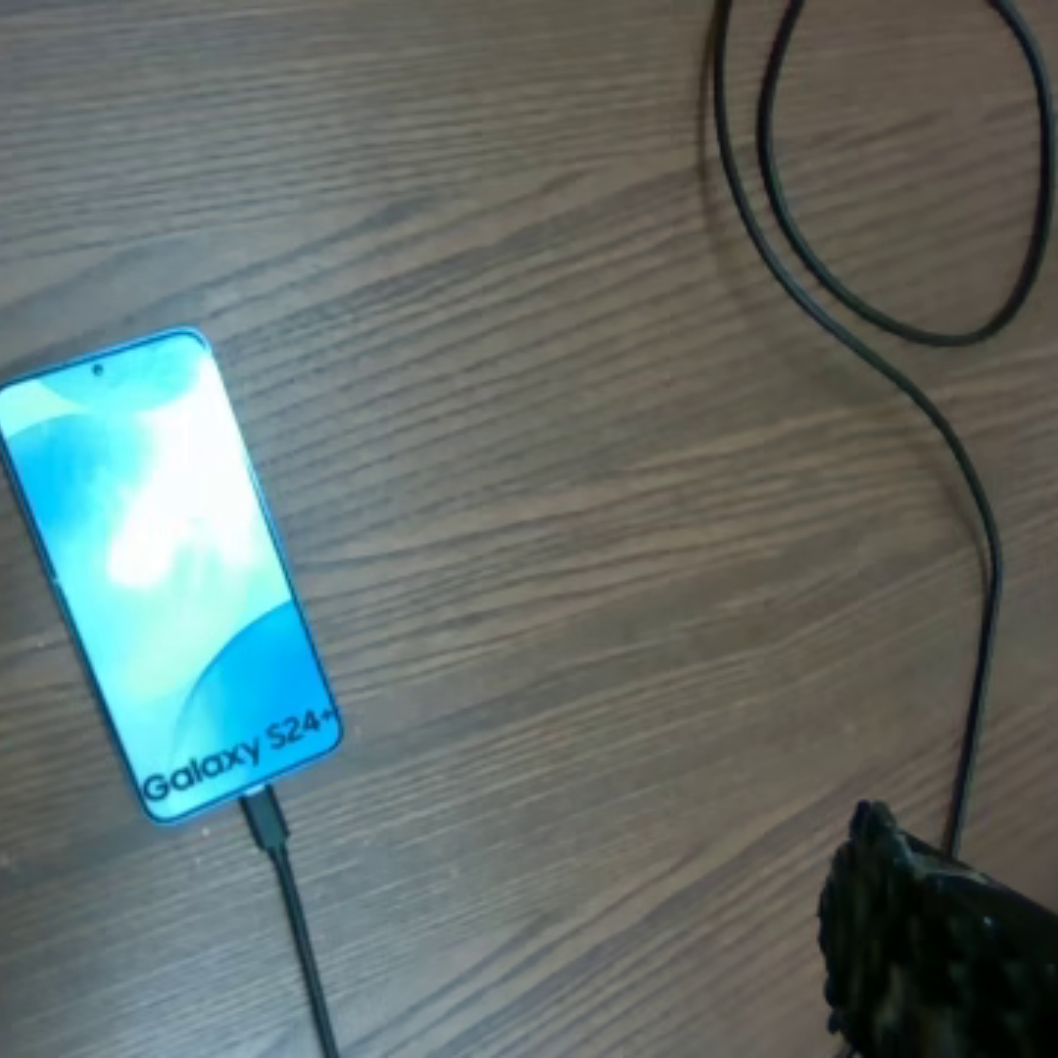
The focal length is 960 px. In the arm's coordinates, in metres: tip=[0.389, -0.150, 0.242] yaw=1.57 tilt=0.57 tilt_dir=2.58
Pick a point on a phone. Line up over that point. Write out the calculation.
Phone: pixel (116, 424)
Spot straight below the gripper: (156, 640)
Error right in the picture ≈ -0.014 m
Error up in the picture ≈ 0.072 m
Picture right, in the arm's axes = (cos(yaw), sin(yaw)) = (cos(1.57), sin(1.57)) = (0.001, 1.000)
Picture up, in the arm's axes = (-sin(yaw), cos(yaw)) = (-1.000, 0.001)
Move = error right · picture right + error up · picture up = -0.014 · (0.001, 1.000) + 0.072 · (-1.000, 0.001) = (-0.072, -0.014) m
Target = tip + move = (0.389, -0.150) + (-0.072, -0.014) = (0.317, -0.164) m
Length of the move = √((-0.072)² + (-0.014)²) = 0.073 m
Lined up already (within 0.02 m)? 0.073 ≥ 0.02, so no
